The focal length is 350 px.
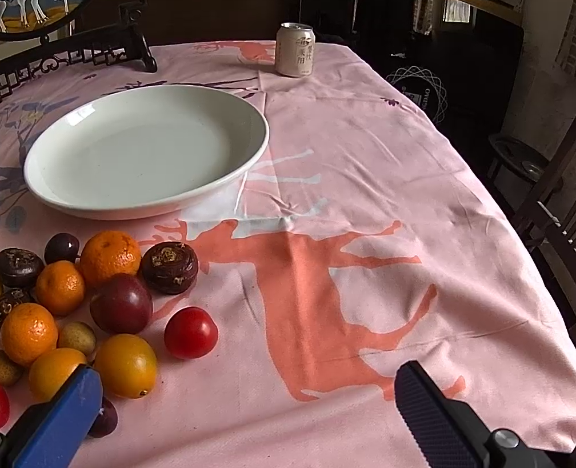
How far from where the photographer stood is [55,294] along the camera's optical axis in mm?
191

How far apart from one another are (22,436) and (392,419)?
0.183 metres

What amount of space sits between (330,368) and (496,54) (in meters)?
1.528

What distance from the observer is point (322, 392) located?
19.2 centimetres

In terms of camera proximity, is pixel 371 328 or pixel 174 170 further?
pixel 174 170

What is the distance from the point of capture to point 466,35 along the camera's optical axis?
1.116 m

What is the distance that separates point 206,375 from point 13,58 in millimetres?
643

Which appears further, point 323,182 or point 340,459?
point 323,182

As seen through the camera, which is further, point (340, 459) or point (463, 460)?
point (340, 459)

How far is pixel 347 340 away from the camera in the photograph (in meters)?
0.219

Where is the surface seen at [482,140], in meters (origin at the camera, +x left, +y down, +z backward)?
(-0.871, -0.430, -1.365)

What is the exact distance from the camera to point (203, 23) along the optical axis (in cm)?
107.2

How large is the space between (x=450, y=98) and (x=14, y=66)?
1440 mm

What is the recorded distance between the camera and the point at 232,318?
222 mm

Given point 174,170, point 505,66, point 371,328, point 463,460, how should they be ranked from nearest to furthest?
point 463,460 → point 371,328 → point 174,170 → point 505,66

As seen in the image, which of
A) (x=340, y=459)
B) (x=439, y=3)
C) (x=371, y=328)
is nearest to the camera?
(x=340, y=459)

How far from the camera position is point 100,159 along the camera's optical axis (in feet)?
1.078

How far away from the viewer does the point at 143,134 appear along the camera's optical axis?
0.368 meters

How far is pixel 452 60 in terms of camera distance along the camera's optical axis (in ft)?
3.876

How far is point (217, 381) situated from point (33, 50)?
25.32 inches

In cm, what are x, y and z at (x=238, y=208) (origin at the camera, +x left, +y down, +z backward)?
(4.2, -2.2, -29.9)

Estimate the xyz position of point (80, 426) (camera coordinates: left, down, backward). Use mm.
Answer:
(61, 57, -80)

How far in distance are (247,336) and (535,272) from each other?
10.68 inches
